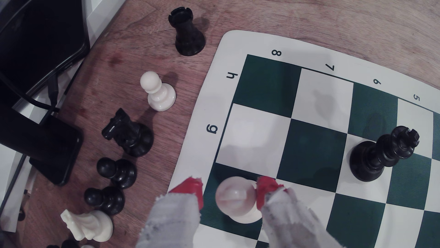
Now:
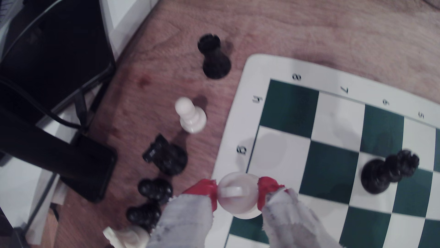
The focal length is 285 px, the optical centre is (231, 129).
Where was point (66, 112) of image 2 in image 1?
[40, 95]
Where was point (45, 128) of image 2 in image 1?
[20, 111]
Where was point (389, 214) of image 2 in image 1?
[383, 204]
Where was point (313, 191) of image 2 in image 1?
[293, 176]
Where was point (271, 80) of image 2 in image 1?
[248, 56]
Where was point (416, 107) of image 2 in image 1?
[410, 89]
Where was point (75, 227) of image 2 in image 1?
[42, 213]
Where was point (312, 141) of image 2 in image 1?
[292, 121]
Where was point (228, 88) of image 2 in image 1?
[201, 64]
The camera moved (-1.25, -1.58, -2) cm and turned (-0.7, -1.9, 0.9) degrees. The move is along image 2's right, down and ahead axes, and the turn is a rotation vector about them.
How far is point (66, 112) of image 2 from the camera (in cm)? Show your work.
Same point in image 1: (40, 95)
Lens distortion: too large to triangulate
Estimated depth ≈ 23.0 cm
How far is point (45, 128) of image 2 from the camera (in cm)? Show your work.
Same point in image 1: (20, 111)
Lens distortion: too large to triangulate
Estimated depth ≈ 22.6 cm
